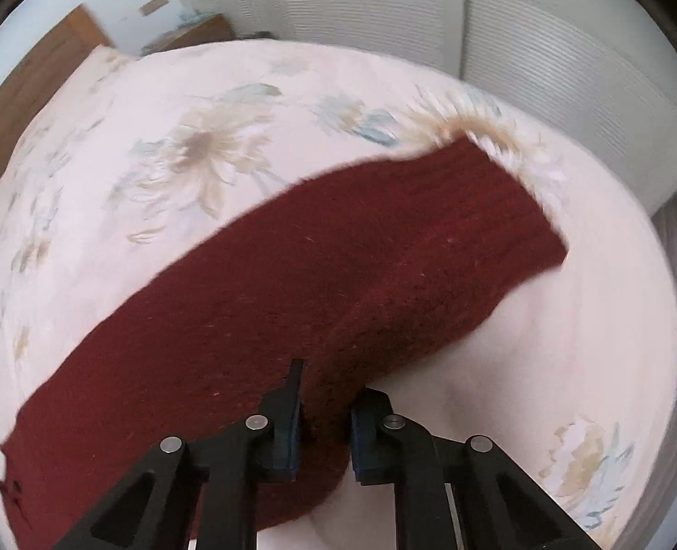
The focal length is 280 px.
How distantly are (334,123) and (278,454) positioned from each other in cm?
20.3

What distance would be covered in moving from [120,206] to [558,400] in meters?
0.35

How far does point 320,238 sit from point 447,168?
9.2cm

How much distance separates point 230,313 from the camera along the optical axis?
0.438 feet

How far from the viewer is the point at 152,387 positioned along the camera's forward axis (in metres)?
0.12

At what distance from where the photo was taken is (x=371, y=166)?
16.1 cm

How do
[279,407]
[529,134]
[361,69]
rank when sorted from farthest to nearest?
1. [361,69]
2. [529,134]
3. [279,407]

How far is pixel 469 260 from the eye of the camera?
0.13 meters

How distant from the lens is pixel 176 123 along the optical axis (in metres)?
0.23

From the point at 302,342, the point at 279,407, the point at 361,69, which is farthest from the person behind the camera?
the point at 361,69

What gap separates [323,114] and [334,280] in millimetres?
139

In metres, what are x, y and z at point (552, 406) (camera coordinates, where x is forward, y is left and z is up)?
(0.102, -0.111, -0.064)

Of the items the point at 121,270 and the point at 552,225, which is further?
the point at 121,270

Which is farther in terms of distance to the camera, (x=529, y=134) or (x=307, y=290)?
(x=529, y=134)

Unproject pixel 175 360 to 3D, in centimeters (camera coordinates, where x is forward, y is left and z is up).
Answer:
(12.7, 8.6, -4.4)

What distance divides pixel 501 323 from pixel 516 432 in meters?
0.06

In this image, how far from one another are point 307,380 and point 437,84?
0.25m

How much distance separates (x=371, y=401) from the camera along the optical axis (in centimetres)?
8.7

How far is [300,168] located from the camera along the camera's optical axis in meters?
0.17

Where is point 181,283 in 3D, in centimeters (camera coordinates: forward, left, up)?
(14.5, 9.0, -0.4)

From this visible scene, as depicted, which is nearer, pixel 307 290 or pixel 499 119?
pixel 307 290

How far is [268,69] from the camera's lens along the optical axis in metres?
0.23

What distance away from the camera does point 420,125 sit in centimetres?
17.8
